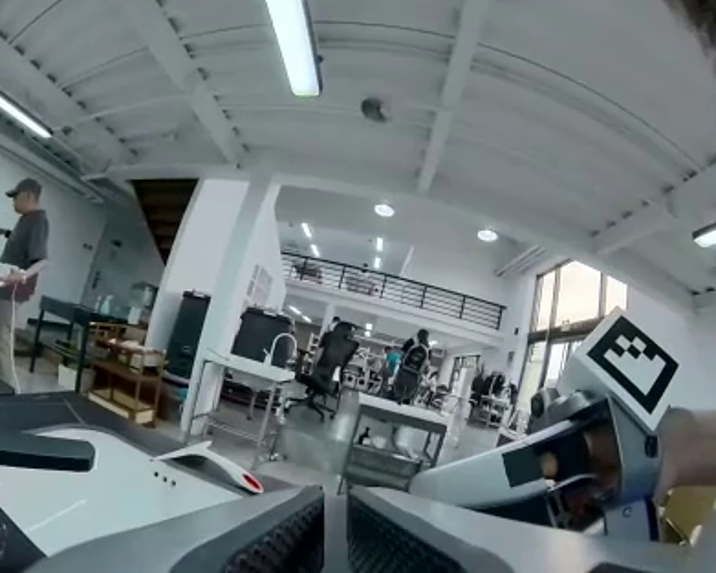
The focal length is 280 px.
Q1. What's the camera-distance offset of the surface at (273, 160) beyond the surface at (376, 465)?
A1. The surface at (273, 160) sits 0.71 meters further back.

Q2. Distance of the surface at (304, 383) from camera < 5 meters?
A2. Yep.

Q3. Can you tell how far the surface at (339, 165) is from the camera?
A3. Somewhere near 2.71 meters.

